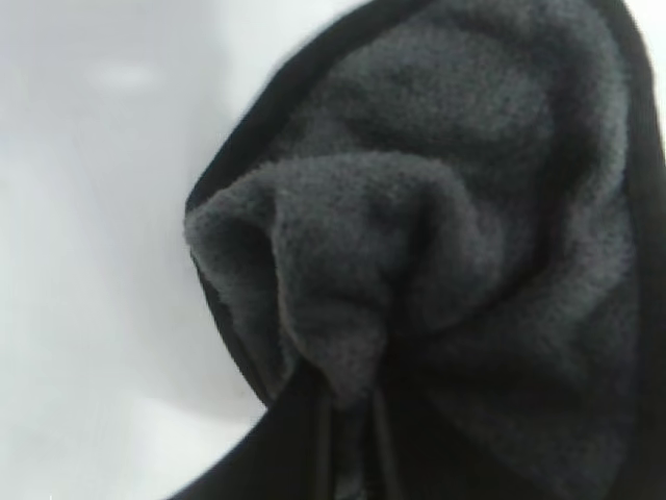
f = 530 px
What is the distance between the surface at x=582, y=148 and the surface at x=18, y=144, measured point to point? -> About 14.6 cm.
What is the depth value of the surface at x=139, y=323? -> About 15.2 cm.
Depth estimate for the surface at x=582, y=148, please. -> About 12.6 cm.
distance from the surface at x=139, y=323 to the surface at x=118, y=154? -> About 4.7 cm.
